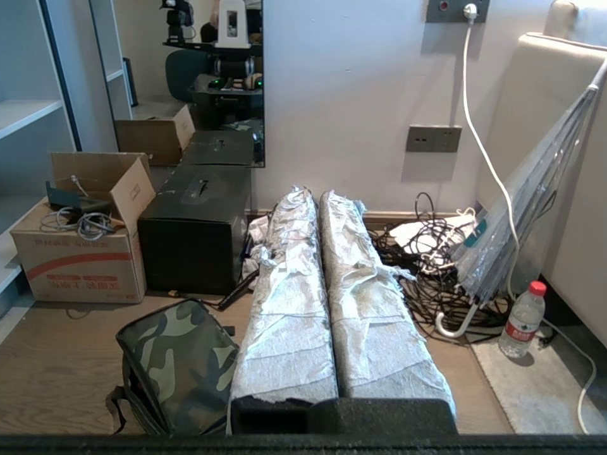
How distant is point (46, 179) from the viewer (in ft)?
4.549

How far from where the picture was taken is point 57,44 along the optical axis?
1.183 m

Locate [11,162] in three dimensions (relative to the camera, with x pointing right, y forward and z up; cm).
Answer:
(-100.3, 135.1, 22.5)

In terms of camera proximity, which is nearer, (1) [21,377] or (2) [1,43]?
(1) [21,377]

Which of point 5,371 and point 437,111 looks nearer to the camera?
point 5,371

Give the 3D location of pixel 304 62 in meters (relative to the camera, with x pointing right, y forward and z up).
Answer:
(0.001, 1.249, 0.499)

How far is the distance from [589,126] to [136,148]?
4.362 feet

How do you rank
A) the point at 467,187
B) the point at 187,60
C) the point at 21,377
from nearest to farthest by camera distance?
the point at 21,377, the point at 467,187, the point at 187,60

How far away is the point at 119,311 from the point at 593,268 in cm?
117.2

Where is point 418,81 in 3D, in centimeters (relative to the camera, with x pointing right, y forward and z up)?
(35.6, 129.8, 45.2)

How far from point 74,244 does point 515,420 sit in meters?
1.106

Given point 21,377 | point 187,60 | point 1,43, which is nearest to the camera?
point 21,377

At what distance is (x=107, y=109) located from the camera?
1.281m

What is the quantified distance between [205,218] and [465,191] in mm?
944

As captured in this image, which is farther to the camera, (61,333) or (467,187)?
(467,187)

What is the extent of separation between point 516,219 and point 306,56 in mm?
741

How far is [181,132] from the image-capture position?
1531mm

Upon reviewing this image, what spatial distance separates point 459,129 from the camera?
1380 mm

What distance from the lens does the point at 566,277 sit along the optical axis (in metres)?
1.020

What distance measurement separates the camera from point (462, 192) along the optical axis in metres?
1.497

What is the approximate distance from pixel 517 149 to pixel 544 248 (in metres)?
0.342

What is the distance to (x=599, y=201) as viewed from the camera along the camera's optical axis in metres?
0.915

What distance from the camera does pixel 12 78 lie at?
1.205 m
